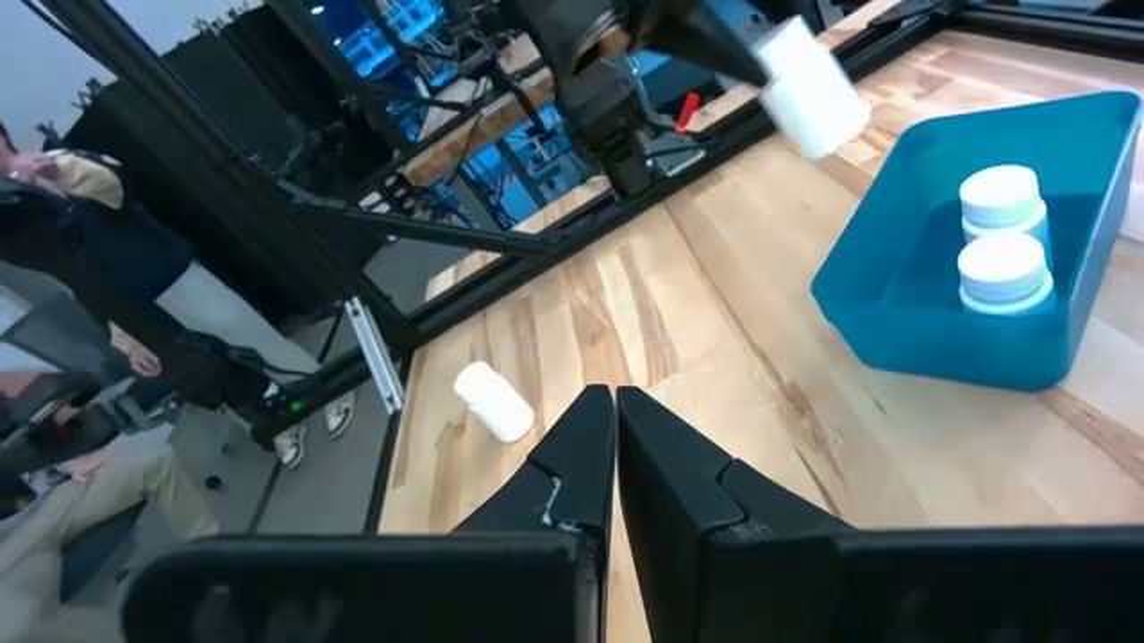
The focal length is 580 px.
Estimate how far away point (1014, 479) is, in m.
0.284
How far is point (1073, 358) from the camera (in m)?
0.303
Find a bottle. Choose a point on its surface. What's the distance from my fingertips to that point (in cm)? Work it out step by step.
Where the fingertips would meet: pixel (624, 417), depth ≈ 10.9 cm
Bottle: pixel (1003, 265), depth ≈ 28.8 cm
Ahead = object depth - fingertip depth = 28.8 - 10.9 = 17.9 cm
Right of the fingertips ≈ 20.8 cm
Down from the fingertips ≈ -4.5 cm
Total distance = √(ahead² + right² + down²) = √(17.9² + 20.8² + (-4.5)²) = 27.8 cm
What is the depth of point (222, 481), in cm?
297.5
